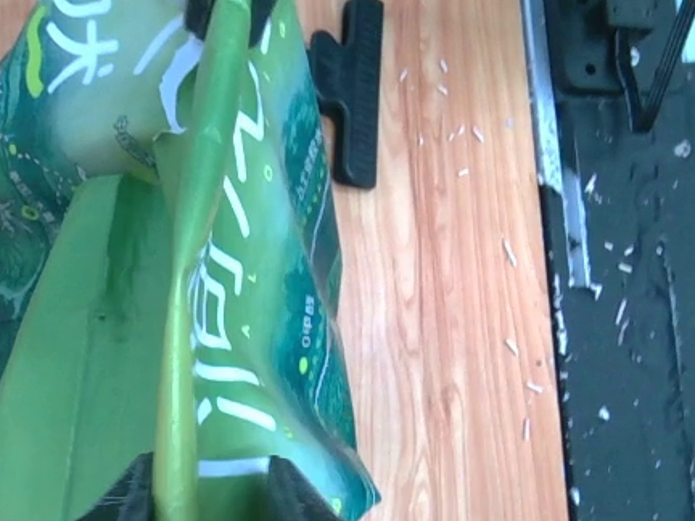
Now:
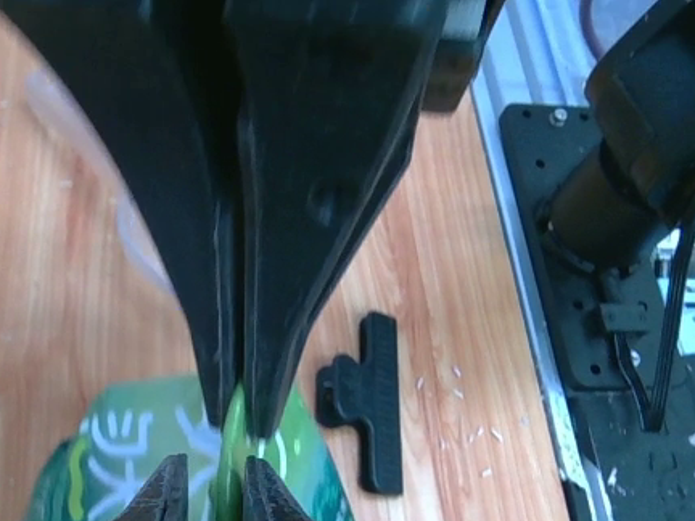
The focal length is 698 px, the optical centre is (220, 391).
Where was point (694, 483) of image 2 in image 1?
[671, 193]
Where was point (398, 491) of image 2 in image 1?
[370, 184]
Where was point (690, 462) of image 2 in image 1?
[672, 172]
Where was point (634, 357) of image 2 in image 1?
[634, 57]
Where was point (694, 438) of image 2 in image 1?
[680, 148]
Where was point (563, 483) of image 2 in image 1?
[540, 187]
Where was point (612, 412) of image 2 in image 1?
[600, 119]
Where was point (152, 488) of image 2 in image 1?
on the gripper
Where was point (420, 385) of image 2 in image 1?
[403, 77]
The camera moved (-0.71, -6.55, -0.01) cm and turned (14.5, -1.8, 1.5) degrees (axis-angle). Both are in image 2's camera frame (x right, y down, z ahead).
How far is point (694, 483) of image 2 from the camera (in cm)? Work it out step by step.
Match in image 1: (671, 193)
Lens distortion: small
Corrected for the turn = (671, 193) rotated by (-14.5, 1.8, -1.5) degrees = (681, 361)
Shift in y = 361 − 483 = -122 px
Pixels from centre = 361 − 391 = -30 px
Depth = (focal length × move down − pixels from centre × move ahead) / shift = (698 × (-6.55) − (-30) × (-0.01)) / (-122) = (-4571.9 − 0.3) / (-122) = -4572.2 / (-122) = 37.5 cm
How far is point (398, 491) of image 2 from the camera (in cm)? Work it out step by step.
Match in image 1: (370, 184)
Lens distortion: small
Corrected for the turn = (370, 184) rotated by (-14.5, 1.8, -1.5) degrees = (383, 362)
Shift in y = 362 − 491 = -129 px
Pixels from centre = 362 − 391 = -29 px
Depth = (focal length × move down − pixels from centre × move ahead) / shift = (698 × (-6.55) − (-29) × (-0.01)) / (-129) = (-4571.9 − 0.29) / (-129) = -4572.19 / (-129) = 35.4 cm
